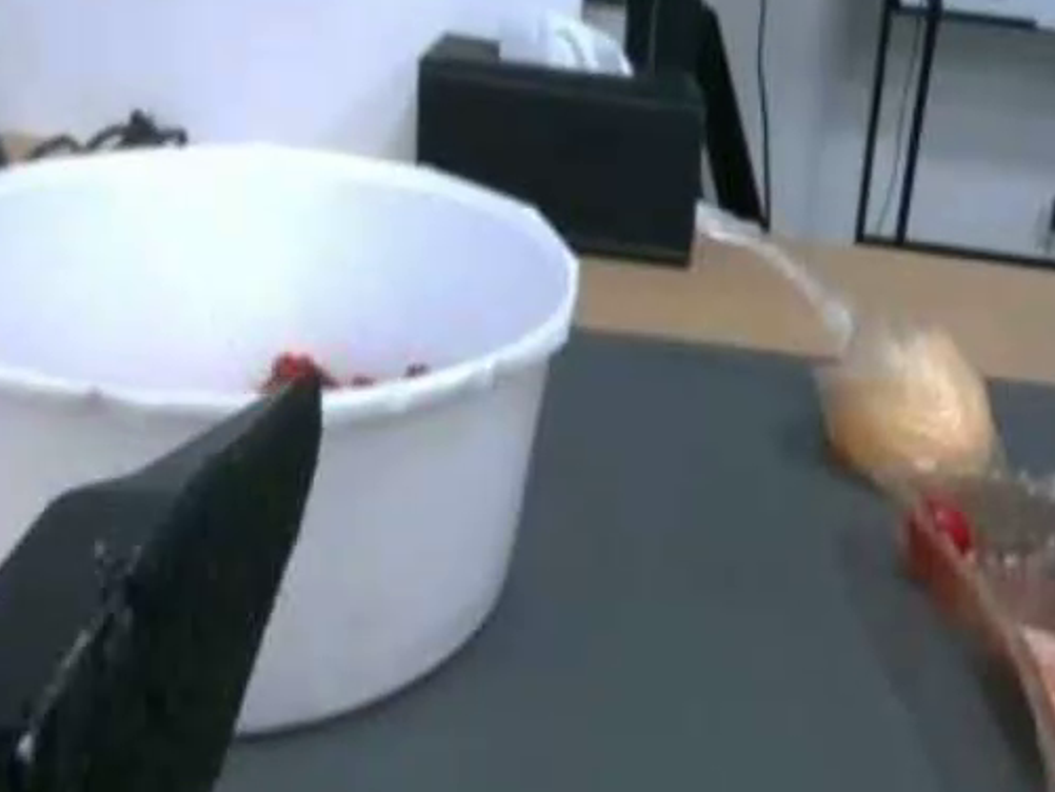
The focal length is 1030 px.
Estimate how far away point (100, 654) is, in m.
0.082
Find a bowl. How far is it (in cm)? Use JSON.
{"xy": [64, 314], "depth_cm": 40.4}
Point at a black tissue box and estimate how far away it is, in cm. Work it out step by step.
Location: (584, 146)
Endpoints: (417, 126), (699, 175)
Apparent size = √((699 − 417)² + (175 − 126)²) = 286 px
Physical size ≈ 20.0 cm
Distance from the camera = focal length × physical size / apparent size = 1030 × 20.0 / 286 = 72.0 cm
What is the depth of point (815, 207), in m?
3.232
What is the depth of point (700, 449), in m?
0.511
